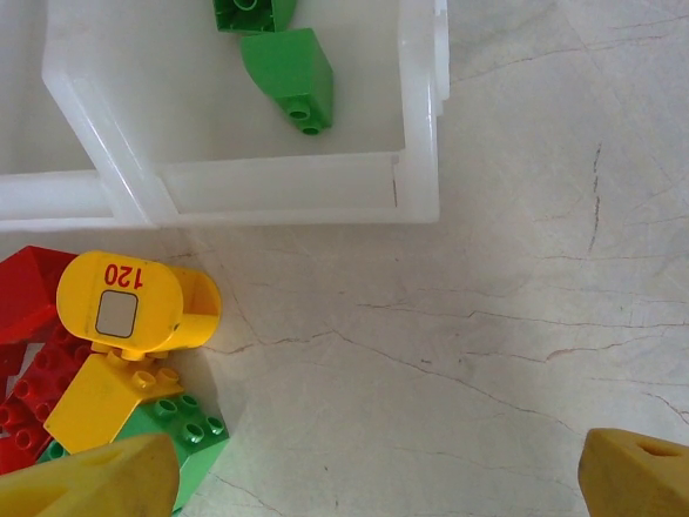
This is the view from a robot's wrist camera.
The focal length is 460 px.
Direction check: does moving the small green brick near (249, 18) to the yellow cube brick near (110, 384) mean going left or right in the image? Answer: Left.
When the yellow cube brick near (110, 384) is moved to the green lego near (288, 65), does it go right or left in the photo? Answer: Right.
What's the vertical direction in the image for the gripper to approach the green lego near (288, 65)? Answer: Up.
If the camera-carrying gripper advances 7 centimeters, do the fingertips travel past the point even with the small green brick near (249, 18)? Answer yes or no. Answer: No.
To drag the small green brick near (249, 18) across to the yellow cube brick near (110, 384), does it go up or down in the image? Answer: Down.
